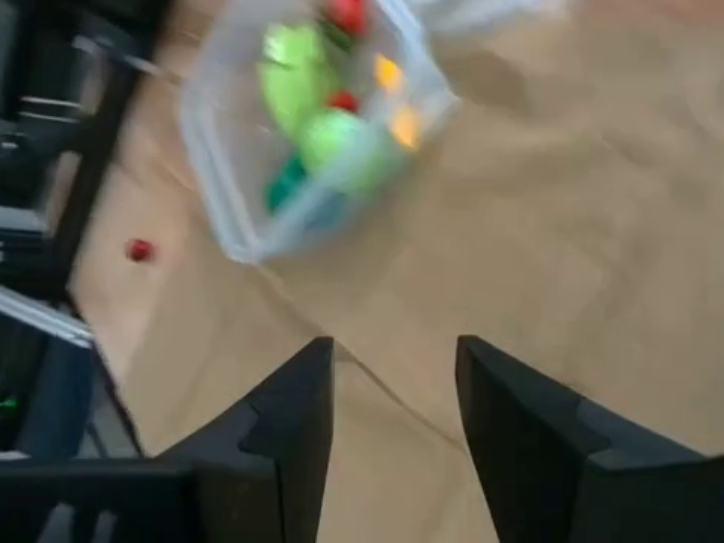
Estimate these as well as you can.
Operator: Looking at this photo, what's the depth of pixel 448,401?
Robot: 0.266m.
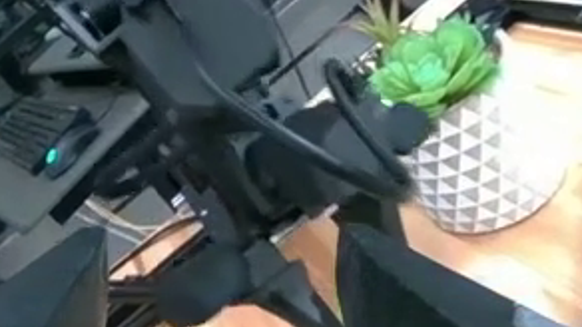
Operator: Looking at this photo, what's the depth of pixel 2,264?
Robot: 3.376m.
